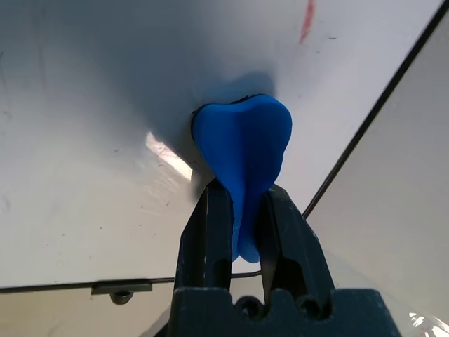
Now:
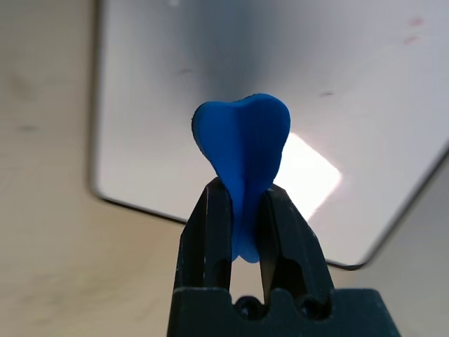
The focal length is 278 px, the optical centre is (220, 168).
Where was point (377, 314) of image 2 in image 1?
on the gripper
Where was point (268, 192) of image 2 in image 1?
on the gripper
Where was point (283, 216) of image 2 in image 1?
on the gripper
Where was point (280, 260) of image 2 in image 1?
on the gripper
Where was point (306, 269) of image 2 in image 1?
on the gripper
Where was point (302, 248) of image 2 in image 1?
on the gripper
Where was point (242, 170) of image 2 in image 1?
moved
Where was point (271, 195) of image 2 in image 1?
on the gripper
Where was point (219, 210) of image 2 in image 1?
on the gripper
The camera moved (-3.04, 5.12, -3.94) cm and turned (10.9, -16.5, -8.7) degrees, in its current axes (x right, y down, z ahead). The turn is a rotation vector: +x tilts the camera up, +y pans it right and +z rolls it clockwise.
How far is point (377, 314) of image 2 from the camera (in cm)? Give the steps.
Same point in image 1: it moves with the camera, so can't triangulate
Estimated depth ≈ 6.3 cm
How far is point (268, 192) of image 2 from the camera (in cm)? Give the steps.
Same point in image 1: it moves with the camera, so can't triangulate
Estimated depth ≈ 10.3 cm
